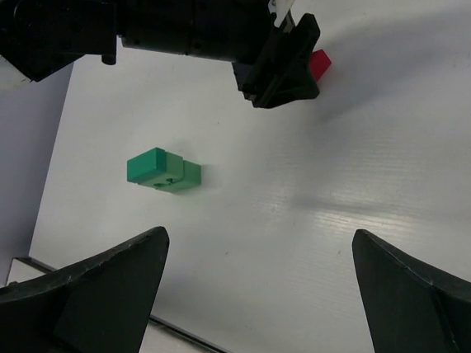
(1) is it lined up with the red block at column 319, row 62 within 1.7 inches or not
Solution: No
(2) Moving forward 6 inches along where it's aimed, does the hand stay short of the small light green notched block at column 162, row 171?
Solution: Yes
(3) right of the claw: the small light green notched block at column 162, row 171?
Solution: No
